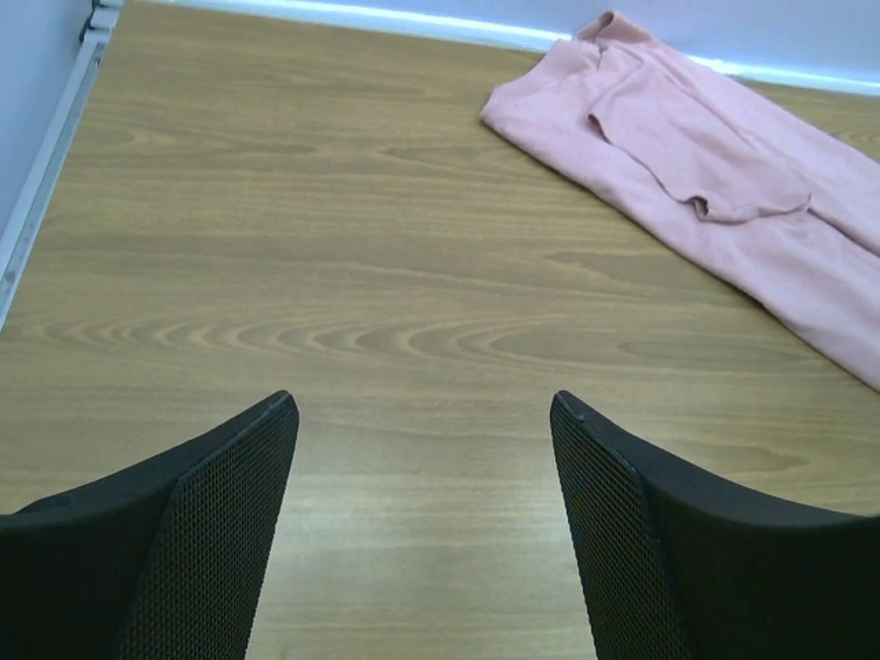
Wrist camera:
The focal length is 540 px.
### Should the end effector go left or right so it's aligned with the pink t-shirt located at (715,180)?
right

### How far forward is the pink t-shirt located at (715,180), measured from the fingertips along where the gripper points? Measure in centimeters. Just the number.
32.4

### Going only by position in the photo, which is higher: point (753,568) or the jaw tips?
the jaw tips

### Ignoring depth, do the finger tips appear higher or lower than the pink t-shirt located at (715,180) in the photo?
lower

